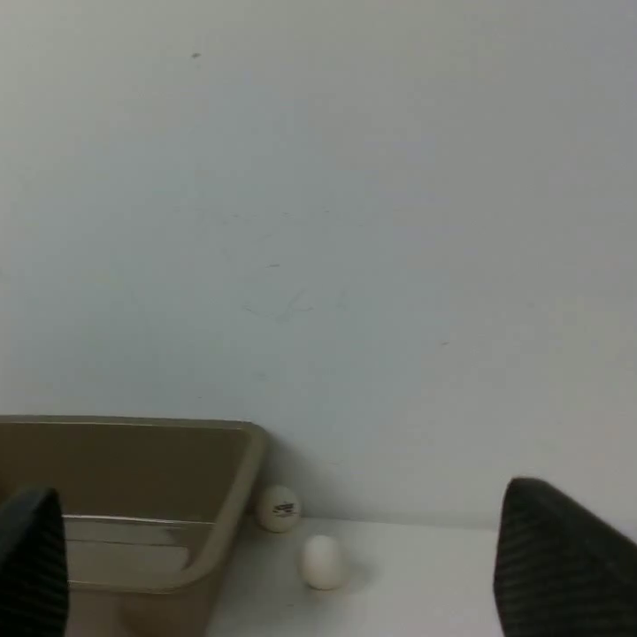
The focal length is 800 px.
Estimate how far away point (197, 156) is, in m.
0.63
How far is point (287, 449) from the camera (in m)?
0.72
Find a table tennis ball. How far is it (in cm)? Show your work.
Location: (278, 505)
Opposite edges: (272, 530), (286, 488)
Size in the image = √((286 - 272)² + (530 - 488)²) = 44 px
Physical size ≈ 3.9 cm
Distance from the camera = focal length × physical size / size in the image = 800 × 3.9 / 44 = 70.9 cm
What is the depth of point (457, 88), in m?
0.57
